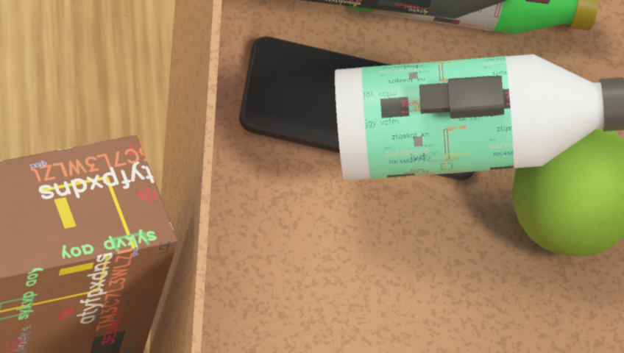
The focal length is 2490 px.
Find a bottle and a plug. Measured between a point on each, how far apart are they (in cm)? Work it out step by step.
Bottle: at (466, 144), depth ≈ 138.3 cm
Plug: at (463, 97), depth ≈ 136.6 cm
Offset in the image plane ≈ 2.6 cm
Depth offset = 138.3 − 136.6 = 1.7 cm
Straight-line distance = √(offset in the image plane² + depth offset²) = √(2.6² + 1.7²) = 3.1 cm
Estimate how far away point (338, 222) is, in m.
1.45
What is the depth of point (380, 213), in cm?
146.1
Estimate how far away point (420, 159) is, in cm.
138.9
